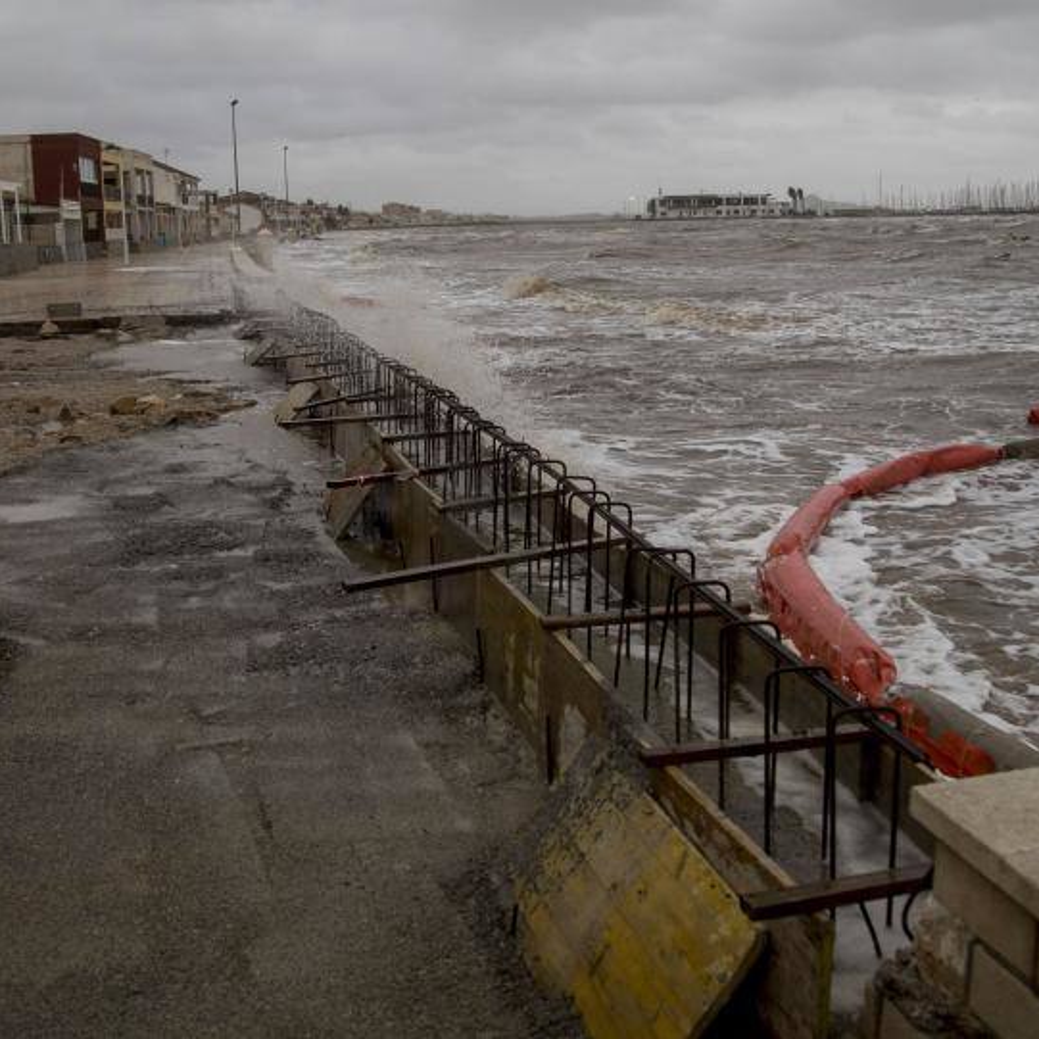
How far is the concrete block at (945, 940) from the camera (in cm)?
272.7
